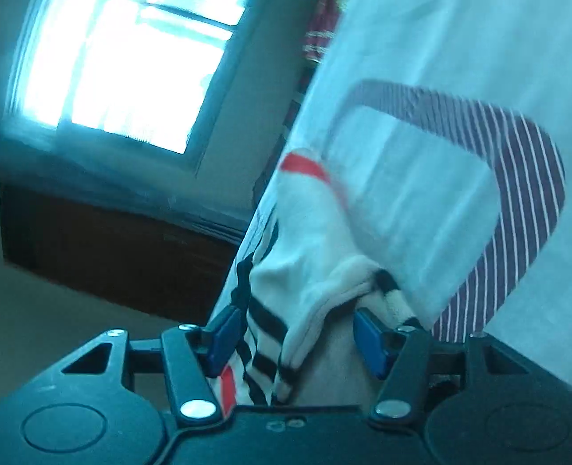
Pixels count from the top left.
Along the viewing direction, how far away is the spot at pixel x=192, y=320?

2.5 meters

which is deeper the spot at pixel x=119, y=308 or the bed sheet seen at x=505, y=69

the spot at pixel x=119, y=308

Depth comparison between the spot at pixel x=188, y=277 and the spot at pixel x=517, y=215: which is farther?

the spot at pixel x=188, y=277

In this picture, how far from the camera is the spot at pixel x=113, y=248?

2.1 meters

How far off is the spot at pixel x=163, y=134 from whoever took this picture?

1.9 meters

